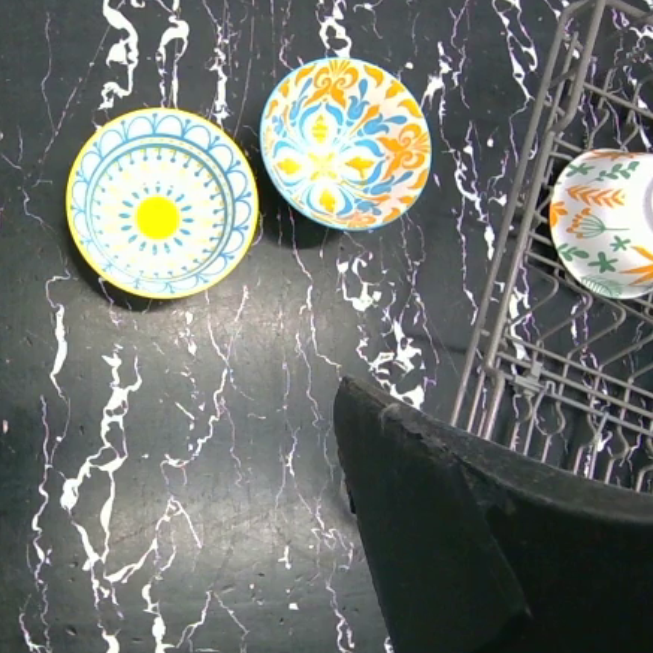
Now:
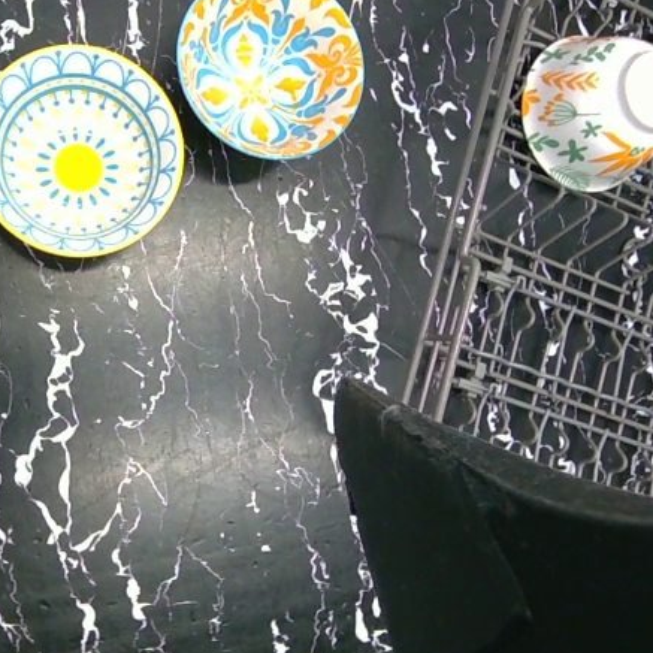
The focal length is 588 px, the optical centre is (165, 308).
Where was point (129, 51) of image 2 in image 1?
[214, 119]
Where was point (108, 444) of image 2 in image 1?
[152, 480]
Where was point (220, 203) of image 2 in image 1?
[283, 265]
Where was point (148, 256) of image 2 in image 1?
[211, 305]
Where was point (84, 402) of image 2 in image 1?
[134, 436]
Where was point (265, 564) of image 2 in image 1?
[291, 622]
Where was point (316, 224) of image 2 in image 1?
[371, 295]
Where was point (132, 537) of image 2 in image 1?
[164, 575]
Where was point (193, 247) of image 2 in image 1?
[254, 302]
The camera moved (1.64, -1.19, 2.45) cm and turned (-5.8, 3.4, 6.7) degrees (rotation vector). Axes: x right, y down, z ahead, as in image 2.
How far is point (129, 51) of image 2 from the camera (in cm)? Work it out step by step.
Same point in image 1: (214, 119)
Lens distortion: small
Without the rotation = (214, 119) rotated by (5.8, -3.4, -6.7) degrees = (154, 49)
Shift in x = 154 - 129 = 25 px
Pixels from centre = 154 - 165 = -11 px
Depth = (focal length · move right - pixels from centre · move ahead) / shift = (588 · 1.64 - (-11) · 2.45) / 25 = (964.32 - (-26.95)) / 25 = 991.27 / 25 = 39.7 cm
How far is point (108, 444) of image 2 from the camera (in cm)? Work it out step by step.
Same point in image 1: (152, 480)
Lens distortion: small
Without the rotation = (152, 480) rotated by (5.8, -3.4, -6.7) degrees = (134, 420)
Shift in x = 134 - 108 = 26 px
Pixels from centre = 134 - 165 = -31 px
Depth = (focal length · move right - pixels from centre · move ahead) / shift = (588 · 1.64 - (-31) · 2.45) / 26 = (964.32 - (-75.95)) / 26 = 1040.27 / 26 = 40.0 cm
